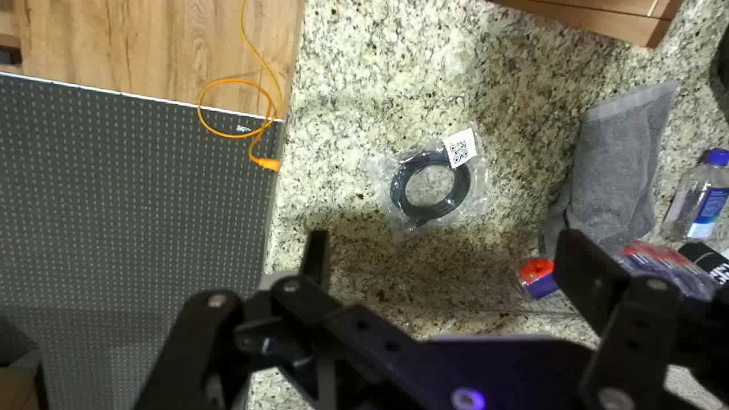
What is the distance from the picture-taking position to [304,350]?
4.51 inches

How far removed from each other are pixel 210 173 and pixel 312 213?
3.167ft

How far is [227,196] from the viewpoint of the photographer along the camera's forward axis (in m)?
1.567

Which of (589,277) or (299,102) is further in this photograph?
(299,102)

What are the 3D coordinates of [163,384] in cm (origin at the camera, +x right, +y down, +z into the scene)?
(-3.9, 3.4, 8.0)

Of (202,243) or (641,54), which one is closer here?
(641,54)

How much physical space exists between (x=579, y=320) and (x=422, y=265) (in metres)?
0.312

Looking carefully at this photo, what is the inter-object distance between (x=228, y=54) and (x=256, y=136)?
0.918 feet

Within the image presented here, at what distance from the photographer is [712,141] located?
2.496ft

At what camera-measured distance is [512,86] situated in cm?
63.9

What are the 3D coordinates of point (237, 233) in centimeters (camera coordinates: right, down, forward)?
(-51.4, 10.7, 165.0)

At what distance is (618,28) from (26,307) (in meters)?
2.096

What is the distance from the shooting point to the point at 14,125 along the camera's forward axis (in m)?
1.314

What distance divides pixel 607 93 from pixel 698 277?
399 mm

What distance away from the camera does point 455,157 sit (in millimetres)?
644

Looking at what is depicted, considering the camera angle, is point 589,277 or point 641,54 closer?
point 589,277

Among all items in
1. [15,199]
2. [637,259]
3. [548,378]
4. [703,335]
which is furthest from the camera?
[15,199]

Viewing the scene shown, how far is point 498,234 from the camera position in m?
0.778

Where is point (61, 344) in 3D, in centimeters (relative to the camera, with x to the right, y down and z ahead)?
(-128.2, 58.3, 175.3)

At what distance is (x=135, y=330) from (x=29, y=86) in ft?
3.383

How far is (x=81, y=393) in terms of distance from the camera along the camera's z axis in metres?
1.900

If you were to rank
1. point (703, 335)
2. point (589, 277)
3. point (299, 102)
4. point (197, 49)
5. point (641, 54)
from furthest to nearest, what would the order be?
point (197, 49) → point (641, 54) → point (299, 102) → point (589, 277) → point (703, 335)

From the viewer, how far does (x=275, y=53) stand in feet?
4.471
